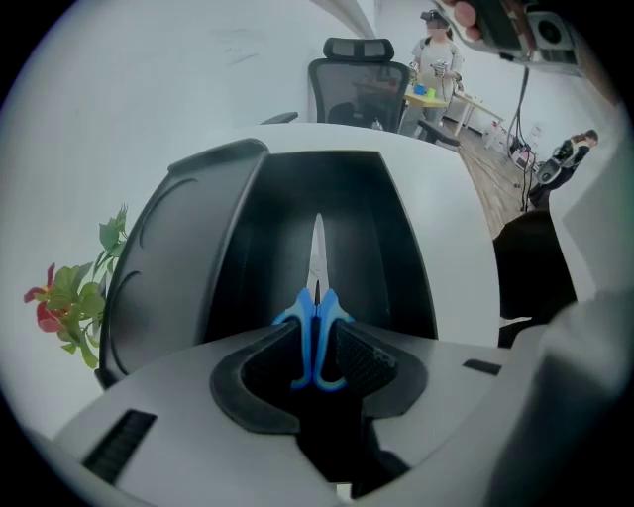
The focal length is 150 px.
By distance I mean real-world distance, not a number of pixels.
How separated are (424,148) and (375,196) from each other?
0.221m

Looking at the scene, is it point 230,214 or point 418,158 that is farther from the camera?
point 418,158

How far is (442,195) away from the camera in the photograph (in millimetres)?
166

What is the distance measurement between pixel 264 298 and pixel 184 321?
2.77 inches

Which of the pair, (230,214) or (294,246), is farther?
(294,246)

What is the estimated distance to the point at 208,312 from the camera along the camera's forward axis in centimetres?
6.2

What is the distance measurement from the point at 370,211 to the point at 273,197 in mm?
110

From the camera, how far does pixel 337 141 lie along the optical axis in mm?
235

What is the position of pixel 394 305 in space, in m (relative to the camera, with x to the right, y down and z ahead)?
(0.064, 0.044, 0.110)

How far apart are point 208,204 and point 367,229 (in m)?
0.144

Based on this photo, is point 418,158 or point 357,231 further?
point 418,158

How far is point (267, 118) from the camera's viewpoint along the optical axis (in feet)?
1.419

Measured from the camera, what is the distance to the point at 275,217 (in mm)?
159

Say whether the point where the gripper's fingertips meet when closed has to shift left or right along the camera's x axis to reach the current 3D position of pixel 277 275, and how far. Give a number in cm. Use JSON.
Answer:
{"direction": "left", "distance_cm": 4.4}

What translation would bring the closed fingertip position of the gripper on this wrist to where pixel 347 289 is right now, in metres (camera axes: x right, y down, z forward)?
(0.018, -0.021, 0.016)

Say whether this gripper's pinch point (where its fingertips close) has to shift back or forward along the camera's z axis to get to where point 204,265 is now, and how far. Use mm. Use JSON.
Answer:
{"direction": "back", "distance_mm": 36}

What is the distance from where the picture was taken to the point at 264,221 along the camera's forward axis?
0.158 m

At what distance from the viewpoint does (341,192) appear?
16.3 centimetres

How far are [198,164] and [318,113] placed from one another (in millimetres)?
844

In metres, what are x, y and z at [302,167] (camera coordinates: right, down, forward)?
(-0.014, -0.084, 0.137)

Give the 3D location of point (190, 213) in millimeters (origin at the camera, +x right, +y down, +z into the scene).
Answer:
(-99, -30, 95)

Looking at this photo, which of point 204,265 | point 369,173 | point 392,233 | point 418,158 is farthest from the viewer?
point 418,158

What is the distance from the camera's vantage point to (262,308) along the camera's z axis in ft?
0.403

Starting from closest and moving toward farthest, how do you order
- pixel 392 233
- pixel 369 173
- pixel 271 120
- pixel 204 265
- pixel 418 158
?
pixel 204 265
pixel 392 233
pixel 369 173
pixel 418 158
pixel 271 120

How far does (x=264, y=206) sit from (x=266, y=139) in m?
0.224

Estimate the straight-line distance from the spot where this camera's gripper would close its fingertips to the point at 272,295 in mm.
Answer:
52

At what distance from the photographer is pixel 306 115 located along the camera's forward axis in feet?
2.115
